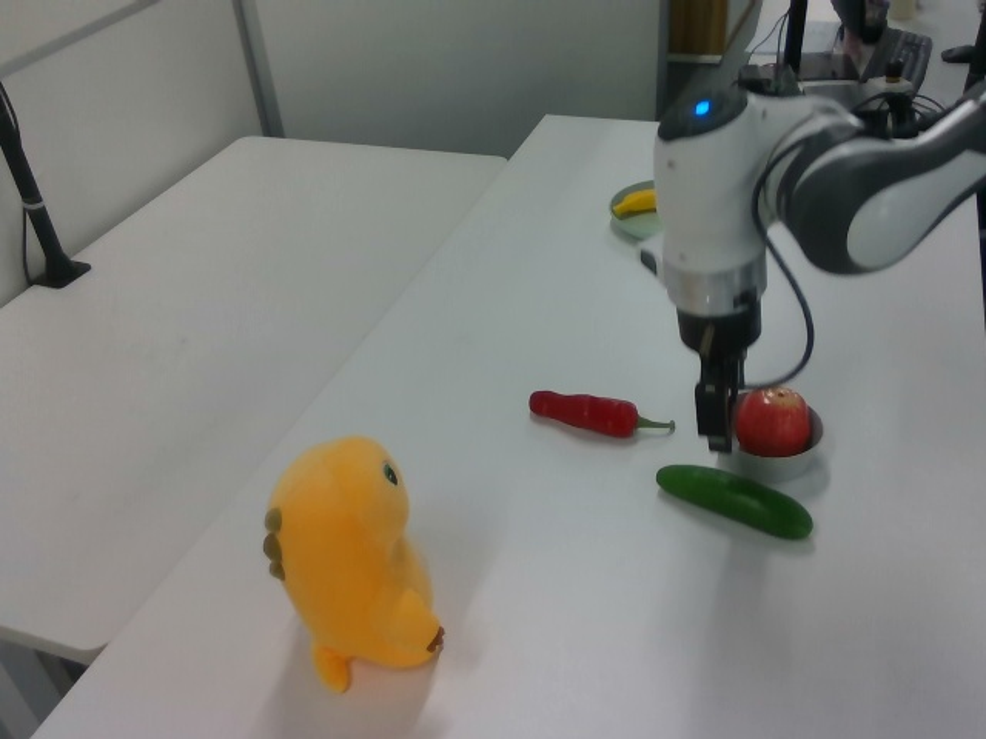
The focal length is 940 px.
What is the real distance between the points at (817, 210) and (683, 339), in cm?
21.3
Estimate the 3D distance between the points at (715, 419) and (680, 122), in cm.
27.7
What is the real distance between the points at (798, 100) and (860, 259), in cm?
15.2
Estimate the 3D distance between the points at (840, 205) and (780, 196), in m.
0.069
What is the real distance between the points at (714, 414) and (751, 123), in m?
0.267
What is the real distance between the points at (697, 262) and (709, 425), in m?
0.175
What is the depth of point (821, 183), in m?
0.686
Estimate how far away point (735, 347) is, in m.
0.842
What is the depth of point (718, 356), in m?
0.850
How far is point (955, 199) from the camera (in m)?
0.692
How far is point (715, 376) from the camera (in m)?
0.859
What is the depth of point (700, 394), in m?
0.847
